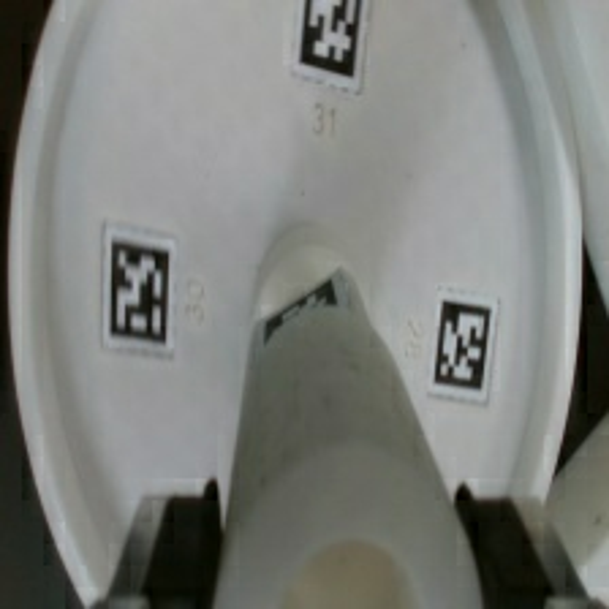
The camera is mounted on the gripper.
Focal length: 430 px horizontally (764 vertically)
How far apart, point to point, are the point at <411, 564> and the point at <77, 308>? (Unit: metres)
0.135
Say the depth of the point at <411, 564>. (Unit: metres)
0.065
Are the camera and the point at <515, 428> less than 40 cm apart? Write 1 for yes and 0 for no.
1
